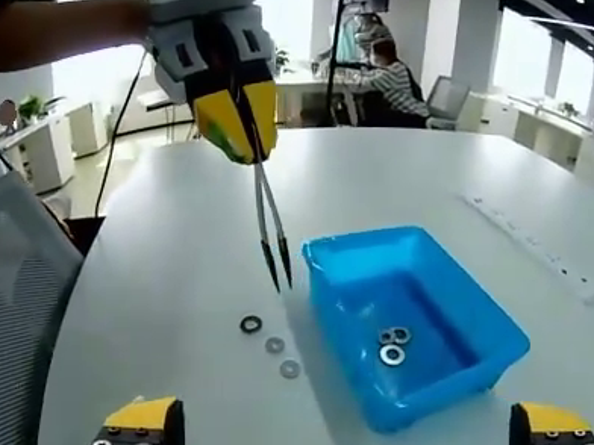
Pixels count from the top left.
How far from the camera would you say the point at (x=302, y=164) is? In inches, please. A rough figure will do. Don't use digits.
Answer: Twenty-four inches.
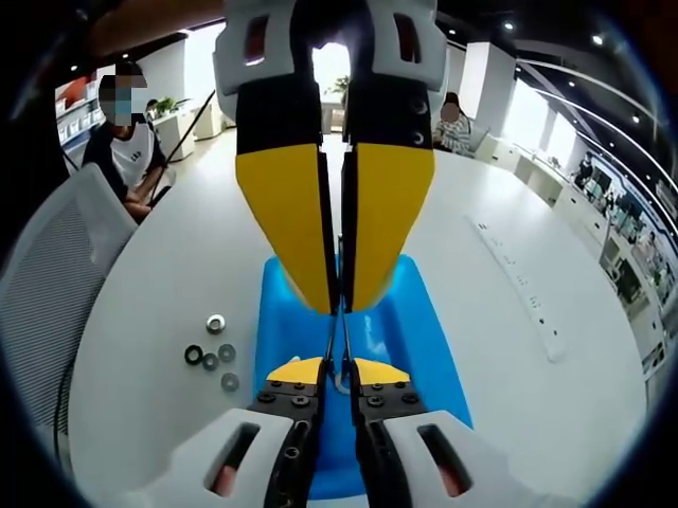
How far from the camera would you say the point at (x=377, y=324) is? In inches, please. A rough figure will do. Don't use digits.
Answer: Eight inches.
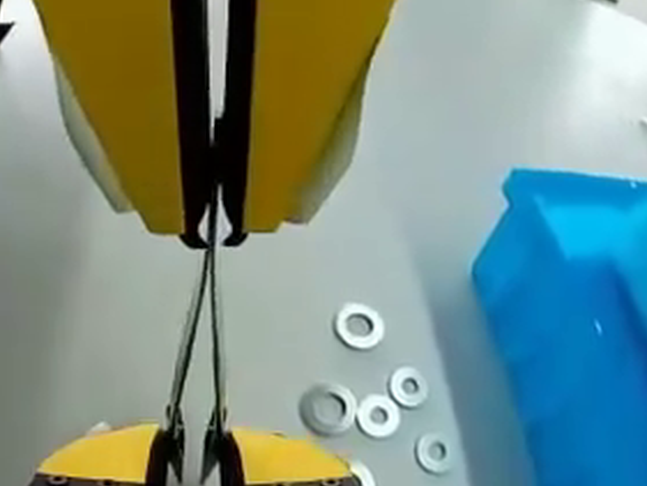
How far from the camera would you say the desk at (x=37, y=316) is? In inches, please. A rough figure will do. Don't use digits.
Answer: Six inches.
